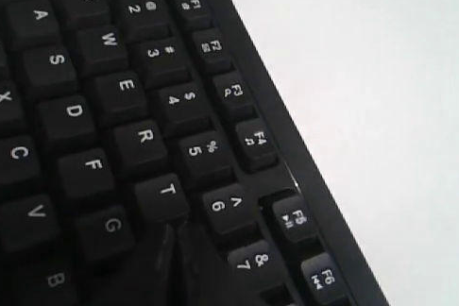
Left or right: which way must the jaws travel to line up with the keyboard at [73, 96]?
left
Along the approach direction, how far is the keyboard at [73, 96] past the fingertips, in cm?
4.2 cm
